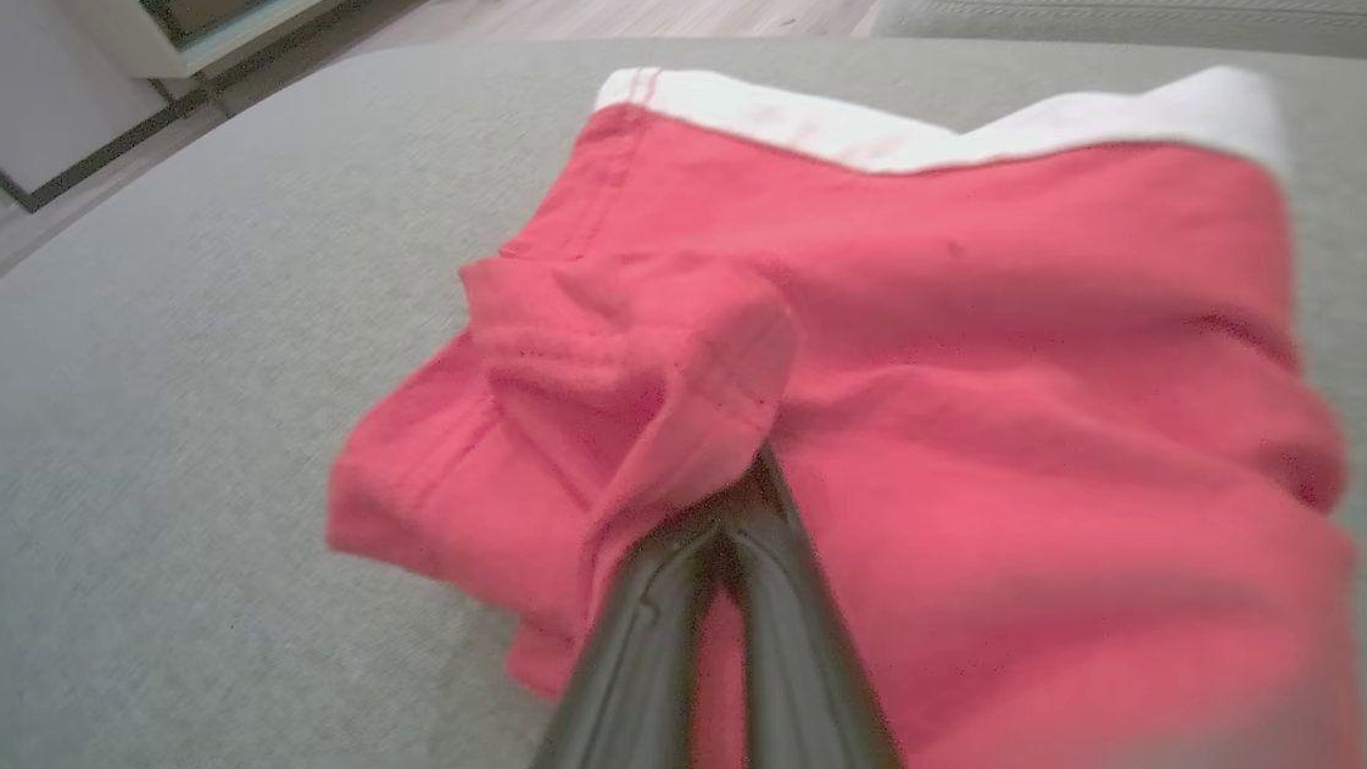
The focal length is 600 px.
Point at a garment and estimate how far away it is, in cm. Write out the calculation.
Location: (908, 385)
Opposite edges: (362, 420), (1334, 420)
Size in the image = 1334 − 362 = 972 px
Actual size ≈ 15.7 cm
Distance = focal length × actual size / size in the image = 600 × 15.7 / 972 = 9.7 cm
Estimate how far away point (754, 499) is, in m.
0.080
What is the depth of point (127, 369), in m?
0.225
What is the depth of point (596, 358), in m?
0.091
